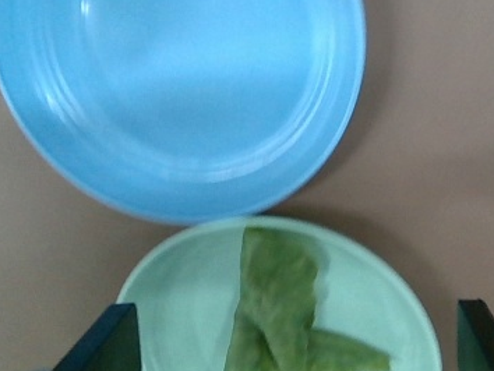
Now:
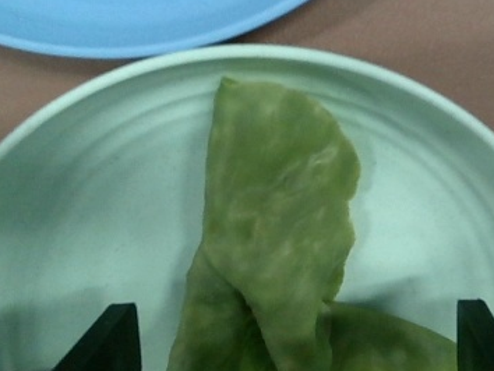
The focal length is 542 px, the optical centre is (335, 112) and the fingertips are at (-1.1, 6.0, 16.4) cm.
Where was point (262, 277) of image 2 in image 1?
[267, 322]
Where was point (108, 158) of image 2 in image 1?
[192, 263]
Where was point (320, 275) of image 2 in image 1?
[296, 320]
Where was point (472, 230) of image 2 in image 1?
[381, 295]
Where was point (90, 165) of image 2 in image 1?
[184, 269]
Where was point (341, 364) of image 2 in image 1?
[312, 361]
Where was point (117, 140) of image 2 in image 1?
[196, 255]
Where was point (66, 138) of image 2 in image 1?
[172, 260]
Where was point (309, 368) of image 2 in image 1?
[292, 364]
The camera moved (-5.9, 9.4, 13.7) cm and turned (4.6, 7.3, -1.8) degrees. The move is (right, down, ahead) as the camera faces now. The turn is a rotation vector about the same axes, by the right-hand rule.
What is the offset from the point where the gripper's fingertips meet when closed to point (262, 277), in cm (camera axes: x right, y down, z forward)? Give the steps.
Same point in image 1: (267, 322)
Lens distortion: small
Without the rotation = (267, 322) rotated by (-4.6, -7.3, 1.8) degrees = (184, 377)
Parallax in y = 377 - 277 = 100 px
Pixels from centre = 377 - 112 = 265 px
Depth = (focal length × move down - pixels from centre × move ahead) / parallax = (542 × 9.4 - 265 × 13.7) / 100 = (5094.8 - 3630.5) / 100 = 1464.3 / 100 = 14.6 cm
Right of the camera = (x - centre x) × depth / focal length = (262 - 335) × 14.6 / 542 = -2.0 cm
Down from the camera = (y - centre y) × depth / focal length = (277 - 112) × 14.6 / 542 = 4.4 cm
Offset = (right, down, depth) - fingertips = (-2.0, 4.4, 14.6) - (-1.1, 6.0, 16.4) = (-0.9, -1.6, -1.8) cm
Would closing now pinch that exact spot? maybe
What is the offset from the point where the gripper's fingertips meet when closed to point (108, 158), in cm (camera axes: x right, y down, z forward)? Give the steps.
Same point in image 1: (192, 263)
Lens distortion: small
Without the rotation = (192, 263) rotated by (-4.6, -7.3, 1.8) degrees = (104, 313)
Parallax in y = 313 - 158 = 155 px
Pixels from centre = 313 - 112 = 201 px
Depth = (focal length × move down - pixels from centre × move ahead) / parallax = (542 × 9.4 - 201 × 13.7) / 155 = (5094.8 - 2753.7) / 155 = 2341.1 / 155 = 15.1 cm
Right of the camera = (x - centre x) × depth / focal length = (108 - 335) × 15.1 / 542 = -6.3 cm
Down from the camera = (y - centre y) × depth / focal length = (158 - 112) × 15.1 / 542 = 1.3 cm
Offset = (right, down, depth) - fingertips = (-6.3, 1.3, 15.1) - (-1.1, 6.0, 16.4) = (-5.2, -4.7, -1.3) cm
Would closing now pinch that exact spot? no
